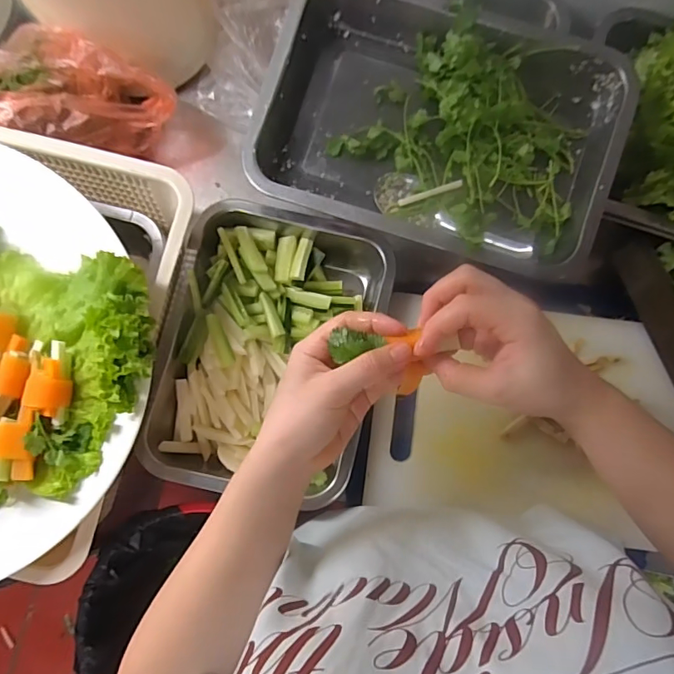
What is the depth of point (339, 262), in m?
0.425
